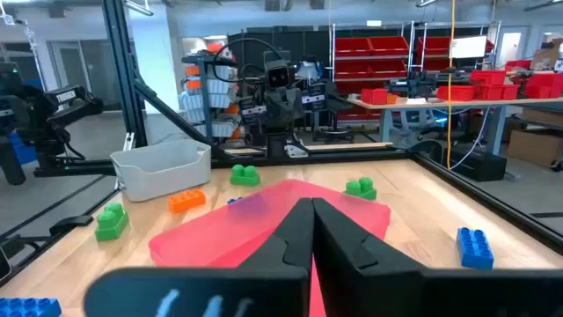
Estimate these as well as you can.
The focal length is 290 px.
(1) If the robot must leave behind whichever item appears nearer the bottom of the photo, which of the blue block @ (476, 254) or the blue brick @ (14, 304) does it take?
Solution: the blue block
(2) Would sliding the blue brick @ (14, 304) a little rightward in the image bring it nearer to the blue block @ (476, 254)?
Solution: yes
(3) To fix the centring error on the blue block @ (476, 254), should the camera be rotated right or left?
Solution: right
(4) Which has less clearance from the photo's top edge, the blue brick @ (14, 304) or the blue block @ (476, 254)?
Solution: the blue block
